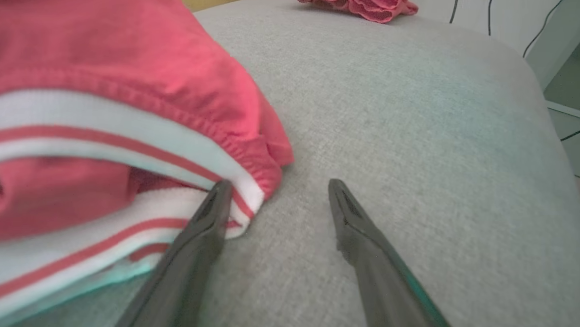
Q: I want the one farther from the camera, the spot at [217, 303] or the spot at [426, 110]. Answer in a sentence.
A: It would be the spot at [426, 110].
Q: I want the one farther from the camera, the spot at [428, 193] or the spot at [46, 95]. Answer in a sentence.
A: It would be the spot at [428, 193].
Q: I want the one farther from the camera, the spot at [109, 172] or the spot at [345, 102]. Answer in a sentence.
A: It would be the spot at [345, 102].
Q: Compute the depth of the spot at [122, 219] in camera coordinates. Answer in a sentence.
A: I'd estimate 7.9 cm.
